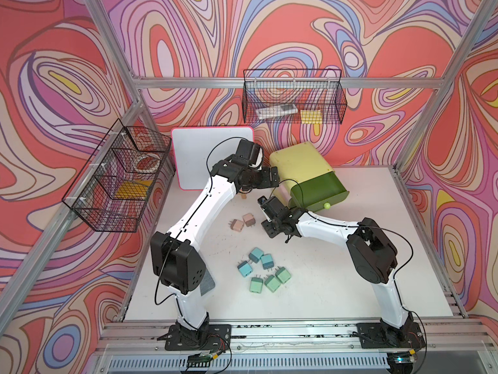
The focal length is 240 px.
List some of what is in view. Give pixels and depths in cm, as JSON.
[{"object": "teal plug", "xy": [244, 267], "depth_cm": 87.6}, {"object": "yellow item in left basket", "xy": [126, 189], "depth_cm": 72.7}, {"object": "aluminium frame rail front", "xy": [139, 336], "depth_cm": 76.5}, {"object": "grey box in back basket", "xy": [283, 109], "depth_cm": 89.9}, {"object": "yellow block in back basket", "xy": [316, 115], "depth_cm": 91.9}]
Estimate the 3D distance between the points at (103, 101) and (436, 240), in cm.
134.5
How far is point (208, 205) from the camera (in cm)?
52.2
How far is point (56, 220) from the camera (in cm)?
59.7
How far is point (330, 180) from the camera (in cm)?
94.5
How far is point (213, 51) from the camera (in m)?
0.843
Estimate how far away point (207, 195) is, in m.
0.535
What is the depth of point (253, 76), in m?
0.905
